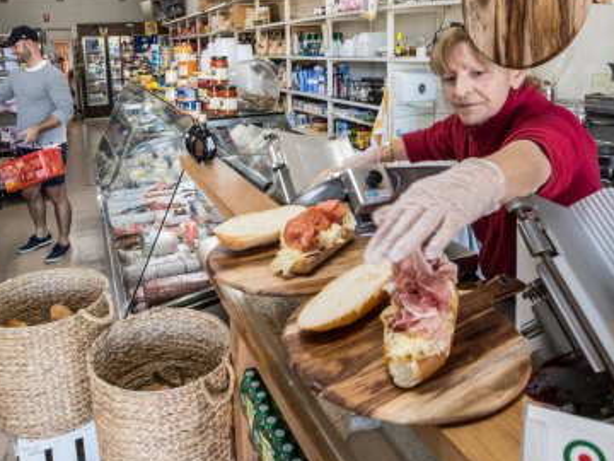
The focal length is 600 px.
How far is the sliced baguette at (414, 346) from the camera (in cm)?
87.5
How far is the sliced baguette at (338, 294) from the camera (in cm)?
111.5
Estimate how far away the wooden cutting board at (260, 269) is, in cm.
139.6
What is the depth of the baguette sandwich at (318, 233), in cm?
139.8
